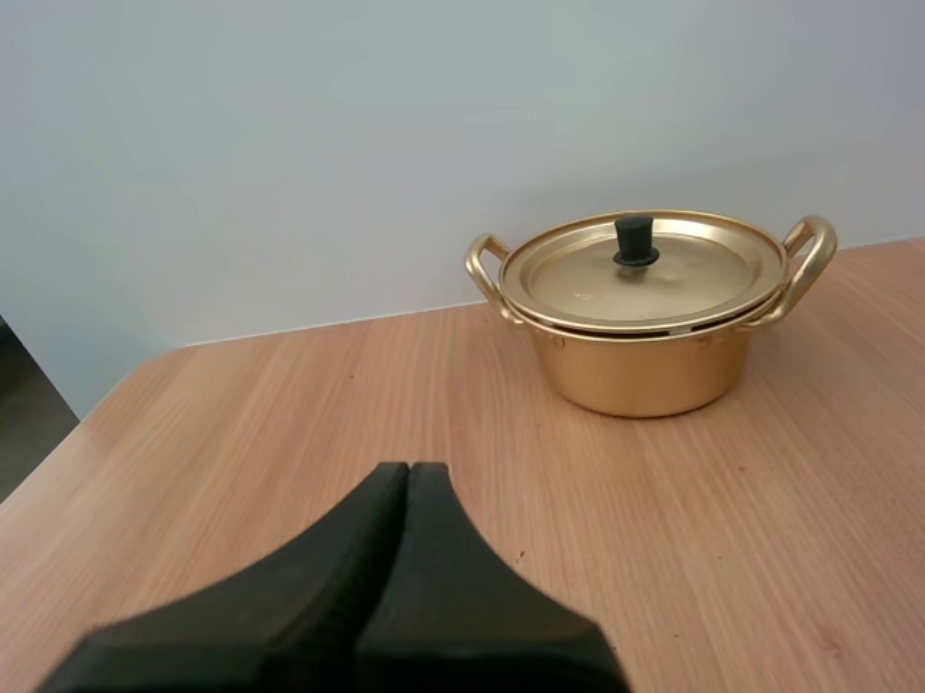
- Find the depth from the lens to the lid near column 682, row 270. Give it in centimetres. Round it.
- About 32cm.
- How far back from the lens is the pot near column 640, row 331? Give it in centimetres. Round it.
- About 28cm.
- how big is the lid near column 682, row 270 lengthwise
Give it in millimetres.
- About 161mm.
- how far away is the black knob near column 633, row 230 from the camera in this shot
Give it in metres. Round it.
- About 0.32m.
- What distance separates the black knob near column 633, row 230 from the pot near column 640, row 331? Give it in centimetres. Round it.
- About 7cm.
